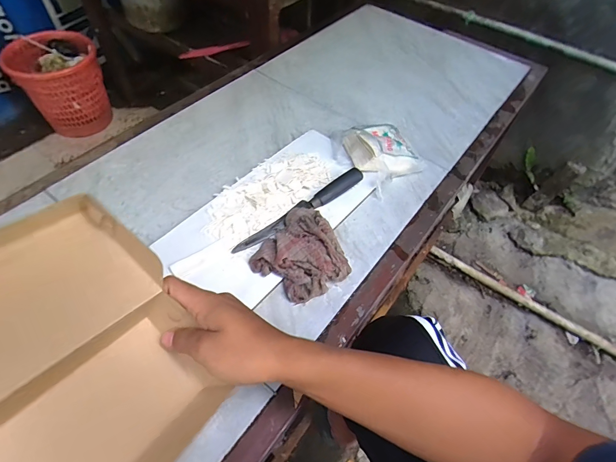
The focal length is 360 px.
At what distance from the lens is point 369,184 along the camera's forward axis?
625 millimetres

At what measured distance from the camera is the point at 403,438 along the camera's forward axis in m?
0.333

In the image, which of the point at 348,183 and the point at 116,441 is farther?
the point at 348,183

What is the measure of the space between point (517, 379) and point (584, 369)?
0.747 ft

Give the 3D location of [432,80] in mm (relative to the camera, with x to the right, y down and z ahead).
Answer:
(284, -342, 829)

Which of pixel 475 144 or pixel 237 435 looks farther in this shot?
pixel 475 144

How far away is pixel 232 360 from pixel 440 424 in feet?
0.627

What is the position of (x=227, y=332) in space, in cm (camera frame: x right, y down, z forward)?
(-6.9, 8.7, 31.2)

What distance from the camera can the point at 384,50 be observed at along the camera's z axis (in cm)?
89.3

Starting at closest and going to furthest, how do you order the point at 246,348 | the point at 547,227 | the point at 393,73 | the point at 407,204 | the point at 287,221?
the point at 246,348
the point at 287,221
the point at 407,204
the point at 393,73
the point at 547,227

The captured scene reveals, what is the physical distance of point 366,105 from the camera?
78.2 centimetres

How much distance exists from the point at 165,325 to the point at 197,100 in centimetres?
54.7

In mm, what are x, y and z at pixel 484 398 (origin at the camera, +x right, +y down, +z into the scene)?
(157, 149, 324)

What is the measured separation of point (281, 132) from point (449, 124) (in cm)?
34.7

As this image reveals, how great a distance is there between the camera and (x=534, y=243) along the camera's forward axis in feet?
4.339

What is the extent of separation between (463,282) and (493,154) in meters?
0.491

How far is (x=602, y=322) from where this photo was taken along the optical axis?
122.2 cm

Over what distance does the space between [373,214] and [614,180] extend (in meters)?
1.061

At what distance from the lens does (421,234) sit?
0.588 meters

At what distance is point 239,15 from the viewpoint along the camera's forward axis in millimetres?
1385

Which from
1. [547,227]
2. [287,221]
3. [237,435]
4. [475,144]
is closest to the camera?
[237,435]

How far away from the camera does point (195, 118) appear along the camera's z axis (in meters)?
0.710

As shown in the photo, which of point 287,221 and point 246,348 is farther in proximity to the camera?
point 287,221
